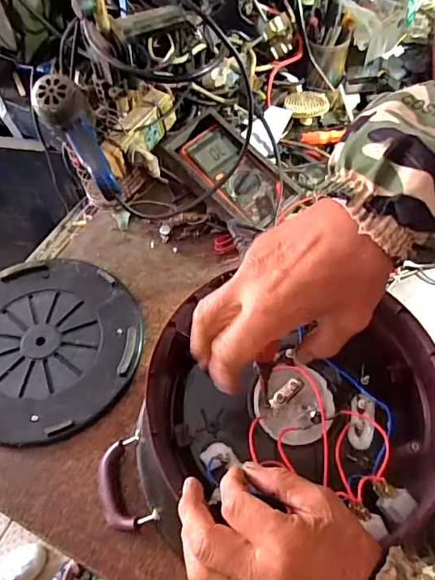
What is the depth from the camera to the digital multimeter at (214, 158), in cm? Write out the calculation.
Edge pixels: (175, 131), (275, 217)
True size parallel to the image plane: about 19.7 cm
Size in the image = sqrt((275 - 175)^2 + (217 - 131)^2) = 132 px
Focal length: about 460 px
Distance = focal length * true size / size in the image = 460 * 19.7 / 132 = 68.7 cm
